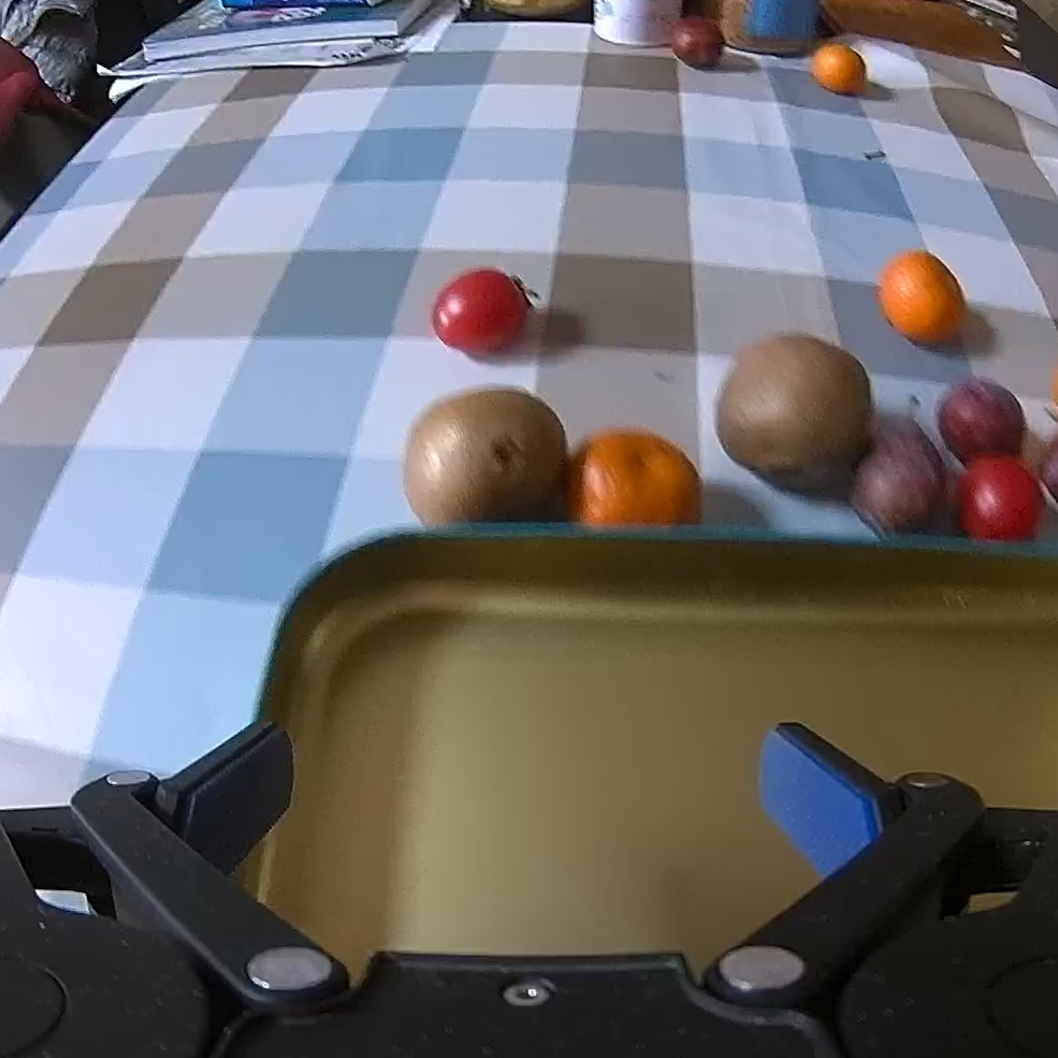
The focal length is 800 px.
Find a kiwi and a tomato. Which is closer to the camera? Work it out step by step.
Kiwi: pixel (483, 453), depth ≈ 22.9 cm
Tomato: pixel (478, 308), depth ≈ 30.1 cm
Comparison: 22.9 < 30.1
Answer: kiwi
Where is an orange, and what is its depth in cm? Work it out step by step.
Pixel: (627, 478)
Edges: (568, 479), (698, 479)
Apparent size = 698 − 568 = 130 px
Actual size ≈ 4.1 cm
Distance from the camera = focal length × actual size ÷ apparent size = 800 × 4.1 ÷ 130 = 25.2 cm
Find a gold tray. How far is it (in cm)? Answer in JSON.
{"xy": [525, 729], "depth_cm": 23.4}
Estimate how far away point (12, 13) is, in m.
0.575
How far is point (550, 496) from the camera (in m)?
0.239
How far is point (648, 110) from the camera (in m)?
0.442
